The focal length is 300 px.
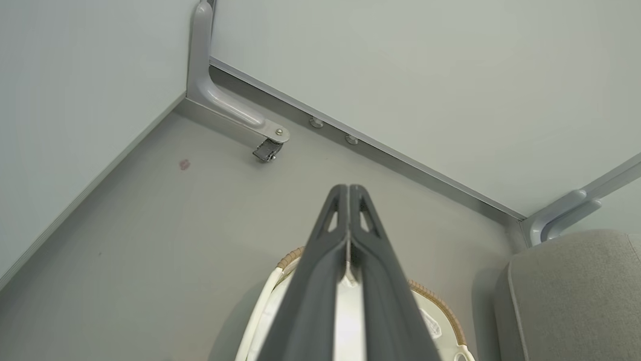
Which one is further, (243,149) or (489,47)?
(243,149)

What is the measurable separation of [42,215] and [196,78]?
31.1 cm

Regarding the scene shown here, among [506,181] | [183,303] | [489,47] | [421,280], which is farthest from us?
[506,181]

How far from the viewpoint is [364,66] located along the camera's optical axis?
58.7 centimetres

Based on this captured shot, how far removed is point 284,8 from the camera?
0.541 meters

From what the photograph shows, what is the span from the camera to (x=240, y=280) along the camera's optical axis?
48.9 cm

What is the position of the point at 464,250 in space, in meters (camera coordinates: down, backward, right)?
(0.178, -0.730, 0.371)

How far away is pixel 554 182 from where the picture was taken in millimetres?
689

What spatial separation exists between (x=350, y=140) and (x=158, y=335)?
0.585 metres

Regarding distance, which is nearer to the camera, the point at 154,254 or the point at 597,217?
the point at 154,254

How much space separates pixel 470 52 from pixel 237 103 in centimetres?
45.2

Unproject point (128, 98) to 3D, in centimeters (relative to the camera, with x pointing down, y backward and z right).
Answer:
(-10.8, -39.5, -25.1)

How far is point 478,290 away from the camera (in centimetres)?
67.0

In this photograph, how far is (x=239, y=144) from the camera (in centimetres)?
64.6

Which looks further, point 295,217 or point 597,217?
point 597,217

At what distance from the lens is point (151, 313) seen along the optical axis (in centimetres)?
42.0

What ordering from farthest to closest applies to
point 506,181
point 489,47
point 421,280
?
point 506,181 > point 421,280 > point 489,47

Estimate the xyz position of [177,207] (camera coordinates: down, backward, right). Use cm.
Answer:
(4.5, -52.1, -24.4)

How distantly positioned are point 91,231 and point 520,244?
1.012 m

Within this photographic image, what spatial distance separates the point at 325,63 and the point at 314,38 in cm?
5.3

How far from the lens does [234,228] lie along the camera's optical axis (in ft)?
1.760

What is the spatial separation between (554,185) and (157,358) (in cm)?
89.3

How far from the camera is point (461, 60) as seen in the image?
1.759ft
